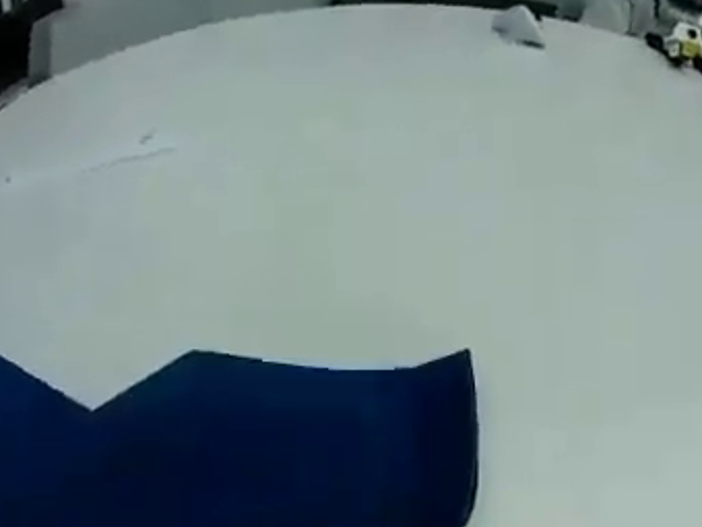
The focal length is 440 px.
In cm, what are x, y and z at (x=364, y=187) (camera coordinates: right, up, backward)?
(0.7, 4.4, -24.5)

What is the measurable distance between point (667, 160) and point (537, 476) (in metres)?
0.293

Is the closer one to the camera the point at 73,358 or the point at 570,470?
the point at 570,470

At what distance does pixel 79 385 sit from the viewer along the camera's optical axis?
6.43 inches

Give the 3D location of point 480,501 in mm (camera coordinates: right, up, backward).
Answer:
(39, -73, -116)

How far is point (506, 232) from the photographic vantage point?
8.22 inches

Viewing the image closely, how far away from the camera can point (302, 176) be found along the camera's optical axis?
260 mm

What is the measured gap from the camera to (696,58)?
1.715 feet

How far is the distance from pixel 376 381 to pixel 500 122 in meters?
0.242

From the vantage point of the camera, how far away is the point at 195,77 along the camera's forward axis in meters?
0.464

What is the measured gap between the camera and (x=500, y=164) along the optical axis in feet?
0.848

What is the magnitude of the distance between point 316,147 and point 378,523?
235mm

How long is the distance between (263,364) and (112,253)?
0.446 feet

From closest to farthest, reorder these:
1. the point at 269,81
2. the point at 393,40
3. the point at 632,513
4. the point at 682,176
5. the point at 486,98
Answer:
the point at 632,513
the point at 682,176
the point at 486,98
the point at 269,81
the point at 393,40

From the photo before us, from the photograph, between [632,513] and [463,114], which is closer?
[632,513]

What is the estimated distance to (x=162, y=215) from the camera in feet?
0.811

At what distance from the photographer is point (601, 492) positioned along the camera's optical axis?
0.364ft

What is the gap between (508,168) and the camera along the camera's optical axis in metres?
0.255

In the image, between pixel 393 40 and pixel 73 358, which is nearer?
pixel 73 358

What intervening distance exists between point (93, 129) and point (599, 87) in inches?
21.15

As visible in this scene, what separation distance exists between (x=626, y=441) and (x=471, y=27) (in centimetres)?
62.9

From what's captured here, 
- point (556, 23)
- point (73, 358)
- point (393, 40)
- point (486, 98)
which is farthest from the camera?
point (556, 23)

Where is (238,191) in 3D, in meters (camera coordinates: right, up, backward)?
(-0.068, 0.045, -0.255)
